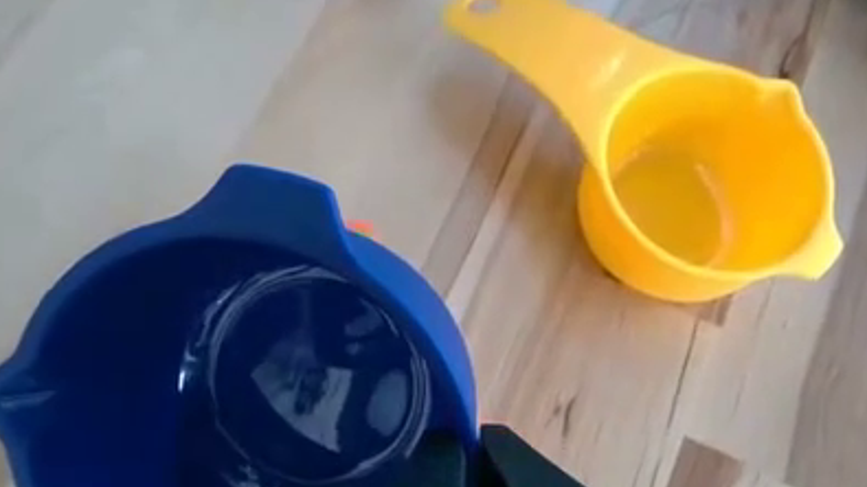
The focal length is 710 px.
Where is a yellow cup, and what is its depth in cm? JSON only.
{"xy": [705, 209], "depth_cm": 24.3}
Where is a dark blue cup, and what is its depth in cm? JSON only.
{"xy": [222, 389], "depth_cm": 13.9}
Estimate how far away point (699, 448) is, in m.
0.226
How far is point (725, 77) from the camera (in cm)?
21.8
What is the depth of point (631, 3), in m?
0.274
